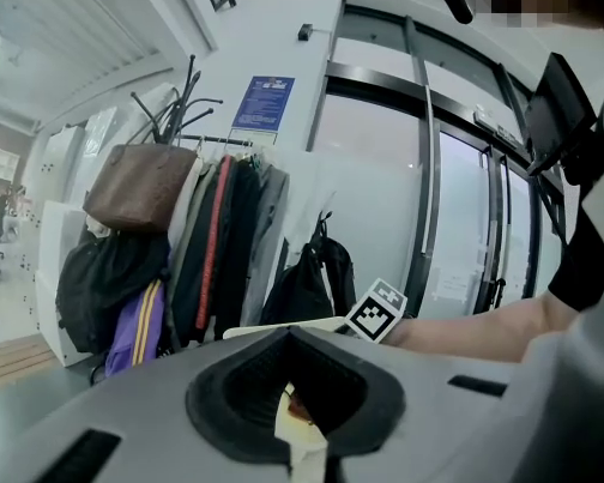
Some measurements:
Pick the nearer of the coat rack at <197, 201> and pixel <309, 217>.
the coat rack at <197, 201>
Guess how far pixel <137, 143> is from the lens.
430mm
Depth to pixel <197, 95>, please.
957mm
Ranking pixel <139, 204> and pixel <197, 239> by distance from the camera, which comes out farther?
pixel <197, 239>
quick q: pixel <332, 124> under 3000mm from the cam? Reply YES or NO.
YES
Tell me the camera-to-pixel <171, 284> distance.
505mm
